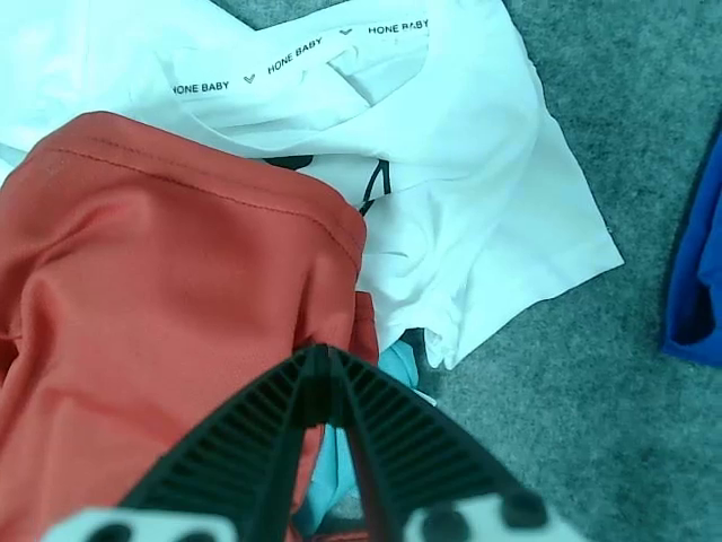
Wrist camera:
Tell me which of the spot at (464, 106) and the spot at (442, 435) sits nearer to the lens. The spot at (442, 435)
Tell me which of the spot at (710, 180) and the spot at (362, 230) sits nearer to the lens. The spot at (362, 230)
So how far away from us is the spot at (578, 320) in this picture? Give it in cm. 24 cm
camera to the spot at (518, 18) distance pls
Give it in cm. 23 cm
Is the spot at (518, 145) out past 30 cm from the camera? No
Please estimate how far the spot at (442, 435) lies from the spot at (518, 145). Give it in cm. 16 cm
